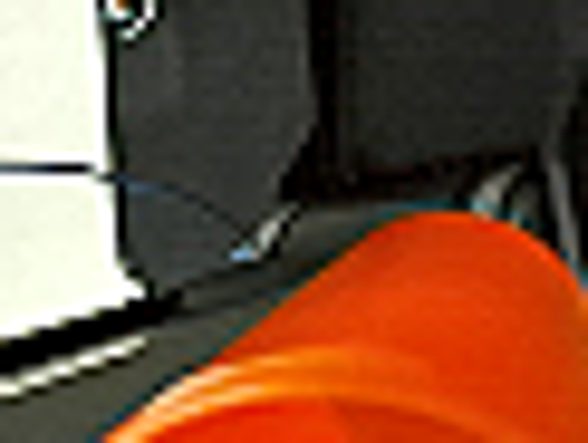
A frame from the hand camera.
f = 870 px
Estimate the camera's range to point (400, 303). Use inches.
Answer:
Roughly 6.1 in
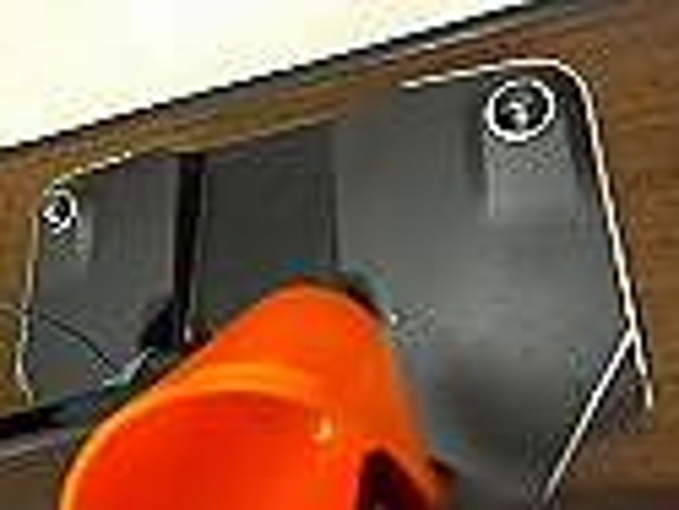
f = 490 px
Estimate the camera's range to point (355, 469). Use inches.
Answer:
Roughly 6.4 in
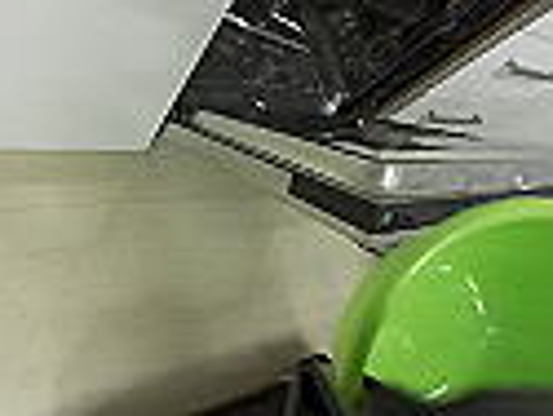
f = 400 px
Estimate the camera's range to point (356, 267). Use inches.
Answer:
Roughly 52.2 in
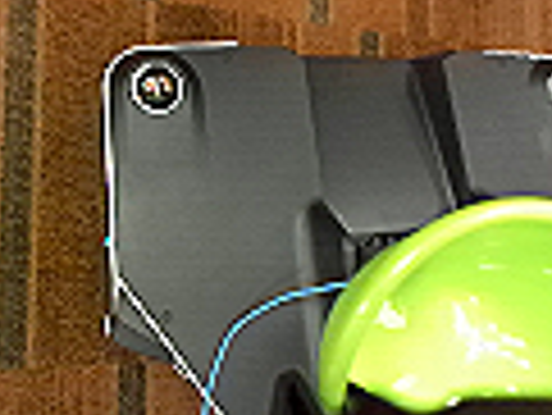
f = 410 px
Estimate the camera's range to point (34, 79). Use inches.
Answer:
Roughly 25.4 in
